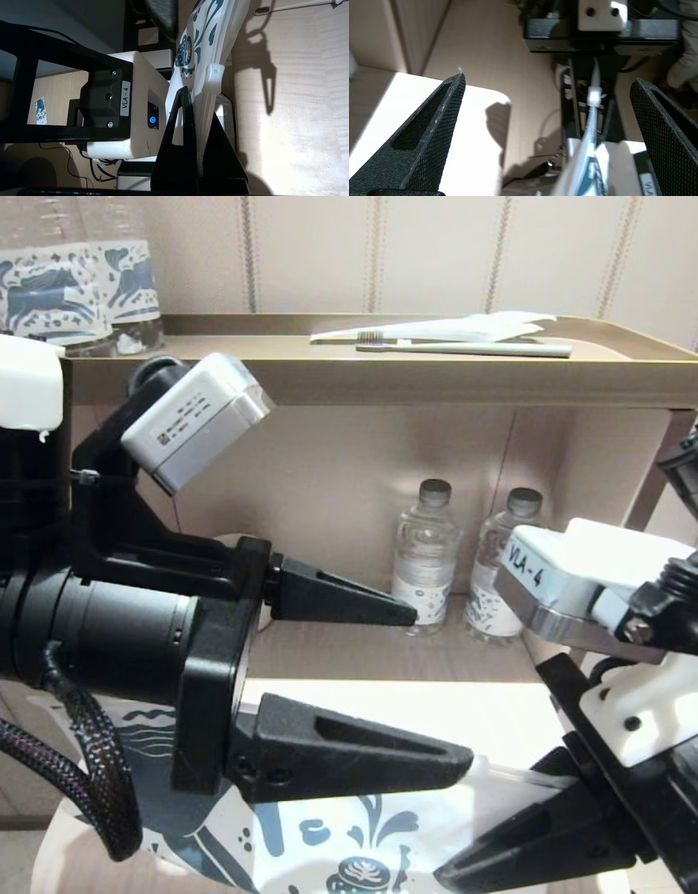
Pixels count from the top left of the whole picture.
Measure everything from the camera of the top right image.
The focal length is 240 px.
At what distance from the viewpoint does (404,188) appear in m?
0.071

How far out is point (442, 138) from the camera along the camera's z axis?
0.099 meters

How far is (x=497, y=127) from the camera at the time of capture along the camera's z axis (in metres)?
0.401

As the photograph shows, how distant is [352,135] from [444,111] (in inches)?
12.77

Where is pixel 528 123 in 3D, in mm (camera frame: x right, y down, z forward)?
(25, 141, 1289)

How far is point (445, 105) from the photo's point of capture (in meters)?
0.101

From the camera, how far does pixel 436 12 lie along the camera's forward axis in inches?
55.50

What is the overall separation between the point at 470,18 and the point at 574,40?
1654 mm

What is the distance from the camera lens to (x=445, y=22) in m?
1.600

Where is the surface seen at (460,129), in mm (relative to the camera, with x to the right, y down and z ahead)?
(-101, 50, 380)

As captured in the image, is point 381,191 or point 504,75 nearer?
point 381,191

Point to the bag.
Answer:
(586, 170)

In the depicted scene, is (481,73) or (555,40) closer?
(555,40)

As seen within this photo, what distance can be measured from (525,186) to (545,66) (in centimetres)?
91.2

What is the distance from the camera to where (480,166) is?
0.354m

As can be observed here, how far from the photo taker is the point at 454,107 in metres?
0.111

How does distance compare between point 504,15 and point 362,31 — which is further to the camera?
point 504,15

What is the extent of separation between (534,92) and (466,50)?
0.509 meters
